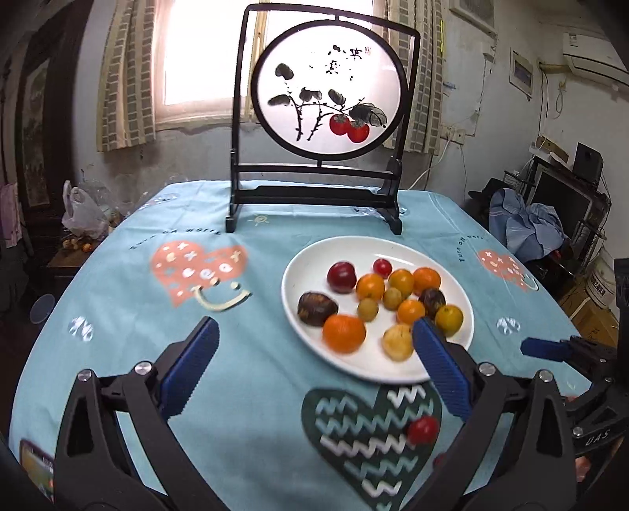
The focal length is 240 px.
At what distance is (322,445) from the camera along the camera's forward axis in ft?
0.520

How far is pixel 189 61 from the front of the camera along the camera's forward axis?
2.564ft

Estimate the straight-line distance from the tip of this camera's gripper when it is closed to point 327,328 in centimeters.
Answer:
11.0

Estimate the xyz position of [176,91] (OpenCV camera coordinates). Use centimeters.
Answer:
(-67.8, -77.6, 85.9)

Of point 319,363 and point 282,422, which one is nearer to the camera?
point 282,422

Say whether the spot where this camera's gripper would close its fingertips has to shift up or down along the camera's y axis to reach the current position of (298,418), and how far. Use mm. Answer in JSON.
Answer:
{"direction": "down", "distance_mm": 119}

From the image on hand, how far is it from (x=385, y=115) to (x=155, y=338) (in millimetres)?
513

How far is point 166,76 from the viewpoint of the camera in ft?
2.635

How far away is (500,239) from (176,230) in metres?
1.226

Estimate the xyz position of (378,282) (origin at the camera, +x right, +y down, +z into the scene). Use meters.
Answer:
(0.081, 0.042, 0.295)

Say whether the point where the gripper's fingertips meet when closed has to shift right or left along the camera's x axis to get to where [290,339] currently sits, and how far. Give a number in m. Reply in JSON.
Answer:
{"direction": "left", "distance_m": 0.026}

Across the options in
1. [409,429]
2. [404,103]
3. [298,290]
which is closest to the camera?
[409,429]

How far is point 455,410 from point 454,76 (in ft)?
4.605

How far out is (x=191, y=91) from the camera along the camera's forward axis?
0.867 m

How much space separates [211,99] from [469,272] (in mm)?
1172

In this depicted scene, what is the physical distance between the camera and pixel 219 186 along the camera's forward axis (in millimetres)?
612

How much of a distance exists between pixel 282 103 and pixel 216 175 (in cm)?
75.2

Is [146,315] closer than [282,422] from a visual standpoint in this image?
No

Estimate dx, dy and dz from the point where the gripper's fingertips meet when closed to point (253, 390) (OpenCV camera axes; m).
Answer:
(-0.058, 0.100, 0.066)

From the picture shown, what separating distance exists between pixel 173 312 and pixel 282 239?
0.723 feet

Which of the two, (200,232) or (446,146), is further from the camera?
(446,146)

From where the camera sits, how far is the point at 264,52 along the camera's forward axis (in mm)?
344

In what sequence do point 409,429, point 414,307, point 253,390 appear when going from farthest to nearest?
point 414,307 > point 253,390 > point 409,429

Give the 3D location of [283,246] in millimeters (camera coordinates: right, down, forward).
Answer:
(-51, -4, 396)

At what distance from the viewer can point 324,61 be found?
0.353 meters

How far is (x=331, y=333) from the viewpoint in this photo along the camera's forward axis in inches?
8.93

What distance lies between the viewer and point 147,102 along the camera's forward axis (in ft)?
2.341
